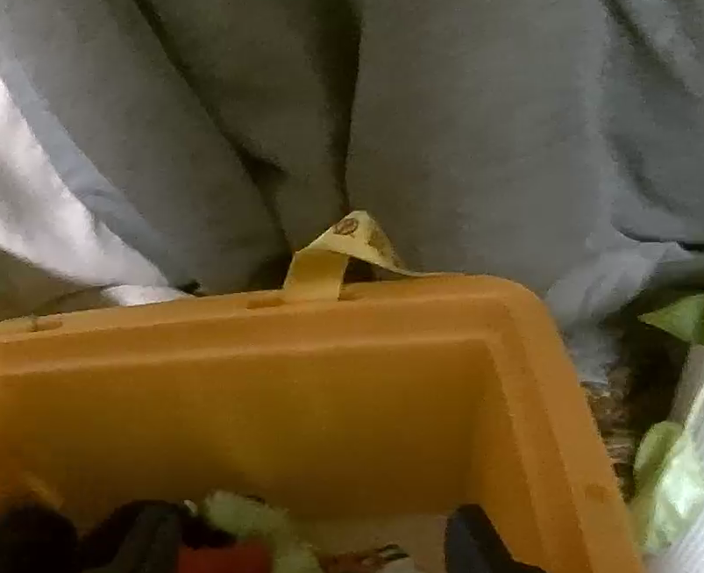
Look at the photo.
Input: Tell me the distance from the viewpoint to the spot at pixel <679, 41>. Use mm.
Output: 216 mm
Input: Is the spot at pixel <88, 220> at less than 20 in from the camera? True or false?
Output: True
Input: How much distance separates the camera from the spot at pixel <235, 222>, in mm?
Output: 271 mm
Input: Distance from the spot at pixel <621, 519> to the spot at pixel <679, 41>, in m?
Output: 0.231 m
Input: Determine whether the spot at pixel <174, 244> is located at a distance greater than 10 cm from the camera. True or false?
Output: True
